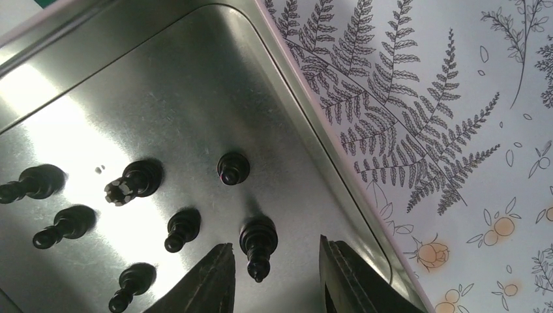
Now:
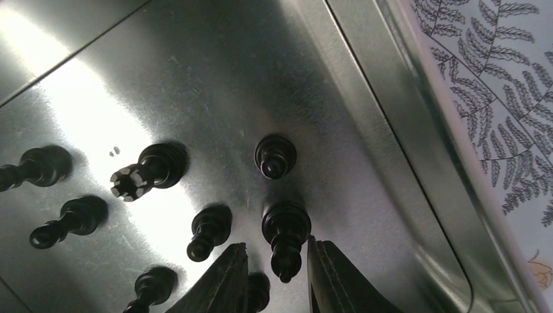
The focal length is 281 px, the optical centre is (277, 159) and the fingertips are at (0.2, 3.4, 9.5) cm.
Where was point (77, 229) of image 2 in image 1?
[69, 233]
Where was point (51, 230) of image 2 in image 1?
[49, 233]
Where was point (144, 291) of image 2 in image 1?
[128, 283]
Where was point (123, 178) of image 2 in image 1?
[114, 188]
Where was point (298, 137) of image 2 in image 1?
[251, 153]
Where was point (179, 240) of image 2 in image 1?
[156, 241]
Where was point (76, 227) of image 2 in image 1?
[69, 231]
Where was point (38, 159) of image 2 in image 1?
[35, 176]
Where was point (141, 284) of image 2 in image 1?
[124, 277]
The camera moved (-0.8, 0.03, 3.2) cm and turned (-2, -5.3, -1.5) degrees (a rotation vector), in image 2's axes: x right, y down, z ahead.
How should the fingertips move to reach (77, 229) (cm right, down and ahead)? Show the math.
In image 1: (69, 233)
Lens distortion: small
Without the rotation = (69, 233) rotated by (2, 5.3, 1.5) degrees = (107, 214)
Shift in x = 107 - 77 = 30 px
Pixels from centre = 107 - 277 = -170 px
Depth = (focal length * move right - pixels from centre * move ahead) / shift = (281 * (-0.8) - (-170) * 3.2) / 30 = (-224.8 - (-544)) / 30 = 319.2 / 30 = 10.6 cm
Right of the camera ~ -7.7 cm
Down from the camera ~ 2.7 cm
From the fingertips = (right, down, depth) - fingertips = (-7.7, 2.7, 10.6) - (0.2, 3.4, 9.5) = (-7.9, -0.7, 1.1) cm
Between the fingers? no
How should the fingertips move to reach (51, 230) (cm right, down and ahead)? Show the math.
In image 1: (49, 233)
Lens distortion: small
Without the rotation = (49, 233) rotated by (2, 5.3, 1.5) degrees = (89, 213)
Shift in x = 89 - 51 = 38 px
Pixels from centre = 89 - 277 = -188 px
Depth = (focal length * move right - pixels from centre * move ahead) / shift = (281 * (-0.8) - (-188) * 3.2) / 38 = (-224.8 - (-601.6)) / 38 = 376.8 / 38 = 9.9 cm
Right of the camera ~ -8.1 cm
Down from the camera ~ 2.6 cm
From the fingertips = (right, down, depth) - fingertips = (-8.1, 2.6, 9.9) - (0.2, 3.4, 9.5) = (-8.3, -0.8, 0.4) cm
Between the fingers? no
